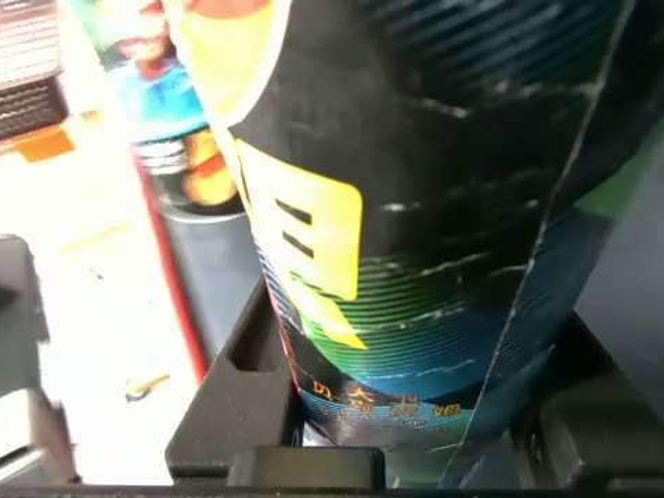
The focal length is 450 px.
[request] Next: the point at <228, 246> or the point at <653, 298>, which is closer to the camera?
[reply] point at <653, 298>
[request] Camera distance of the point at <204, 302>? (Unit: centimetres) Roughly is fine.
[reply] 25
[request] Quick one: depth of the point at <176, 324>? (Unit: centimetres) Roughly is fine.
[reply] 24
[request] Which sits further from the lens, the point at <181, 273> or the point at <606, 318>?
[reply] point at <181, 273>
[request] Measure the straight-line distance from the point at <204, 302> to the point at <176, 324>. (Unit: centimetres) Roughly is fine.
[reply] 2
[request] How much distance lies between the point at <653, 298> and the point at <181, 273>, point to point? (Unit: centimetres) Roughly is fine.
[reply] 25
